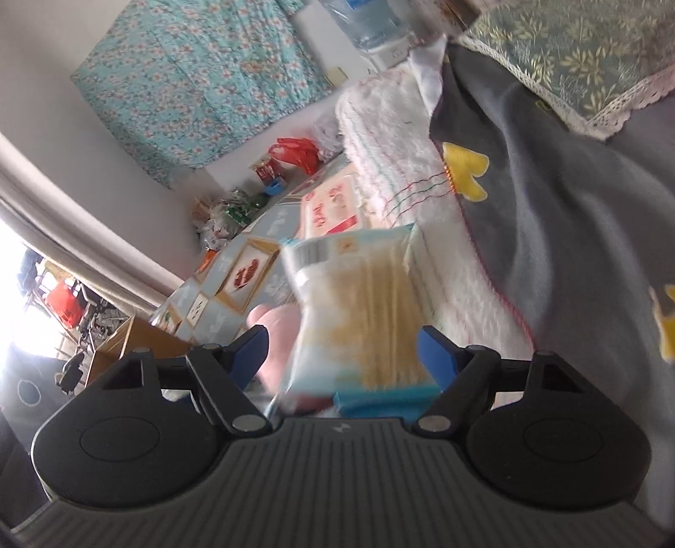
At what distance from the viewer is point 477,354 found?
0.085 m

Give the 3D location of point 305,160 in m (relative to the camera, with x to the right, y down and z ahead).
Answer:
(-0.203, -0.526, 1.654)

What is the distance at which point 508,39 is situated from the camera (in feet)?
0.945

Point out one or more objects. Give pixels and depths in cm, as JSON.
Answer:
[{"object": "yellow-beige packet", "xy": [363, 312], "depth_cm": 21.5}]

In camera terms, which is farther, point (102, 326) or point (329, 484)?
point (102, 326)

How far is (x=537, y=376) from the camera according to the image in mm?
69

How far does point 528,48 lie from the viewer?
266mm

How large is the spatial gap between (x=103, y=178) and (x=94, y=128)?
0.390 m

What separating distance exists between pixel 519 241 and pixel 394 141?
0.185 m

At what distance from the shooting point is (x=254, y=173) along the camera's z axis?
1.863m

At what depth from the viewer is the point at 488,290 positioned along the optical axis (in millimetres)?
193

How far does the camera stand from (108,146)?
57.80 inches

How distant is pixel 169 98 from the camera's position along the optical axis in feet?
4.634

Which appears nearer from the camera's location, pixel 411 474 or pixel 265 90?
pixel 411 474

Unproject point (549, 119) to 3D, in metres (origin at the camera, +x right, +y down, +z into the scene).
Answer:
(0.204, -0.138, 0.244)

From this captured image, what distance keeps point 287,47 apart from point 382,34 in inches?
19.47

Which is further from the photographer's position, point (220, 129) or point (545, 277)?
point (220, 129)

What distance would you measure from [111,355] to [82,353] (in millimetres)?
1695
